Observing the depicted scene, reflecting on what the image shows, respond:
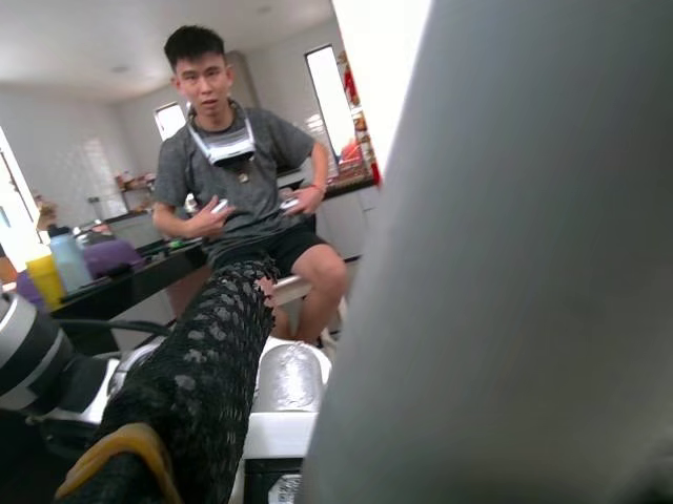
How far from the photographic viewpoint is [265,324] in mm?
112

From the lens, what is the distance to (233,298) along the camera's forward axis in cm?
7.2

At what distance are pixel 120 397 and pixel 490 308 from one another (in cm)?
5.1

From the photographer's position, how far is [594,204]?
0.04m

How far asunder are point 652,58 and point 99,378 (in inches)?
13.86

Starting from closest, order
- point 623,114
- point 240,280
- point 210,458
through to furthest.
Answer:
point 623,114 < point 210,458 < point 240,280

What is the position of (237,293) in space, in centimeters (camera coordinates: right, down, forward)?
(-1.8, 0.8, 7.5)

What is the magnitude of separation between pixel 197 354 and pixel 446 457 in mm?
39

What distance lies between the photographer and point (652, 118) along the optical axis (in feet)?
0.13

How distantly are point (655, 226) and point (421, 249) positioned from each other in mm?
24

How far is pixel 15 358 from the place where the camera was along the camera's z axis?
0.26 m

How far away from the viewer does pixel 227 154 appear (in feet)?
4.50

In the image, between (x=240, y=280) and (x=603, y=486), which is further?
(x=240, y=280)

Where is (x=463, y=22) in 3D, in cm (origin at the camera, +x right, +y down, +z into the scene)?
(1.3, -2.3, 4.3)

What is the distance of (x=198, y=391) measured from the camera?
61 mm

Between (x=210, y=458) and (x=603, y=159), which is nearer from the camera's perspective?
(x=603, y=159)

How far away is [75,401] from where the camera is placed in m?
0.29

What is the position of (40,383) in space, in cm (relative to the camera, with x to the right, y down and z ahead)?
(-19.8, 9.1, 28.1)

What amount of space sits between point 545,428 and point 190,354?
5.0 cm

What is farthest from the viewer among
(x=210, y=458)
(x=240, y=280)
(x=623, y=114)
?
(x=240, y=280)

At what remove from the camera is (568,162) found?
0.04 metres
